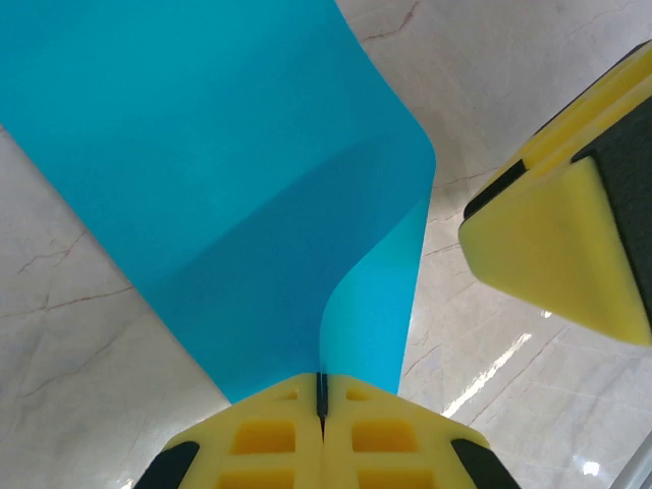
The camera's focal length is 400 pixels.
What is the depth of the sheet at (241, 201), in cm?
12.0
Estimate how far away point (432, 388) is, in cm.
14.7
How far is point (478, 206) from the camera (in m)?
0.114
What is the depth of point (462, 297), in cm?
15.0
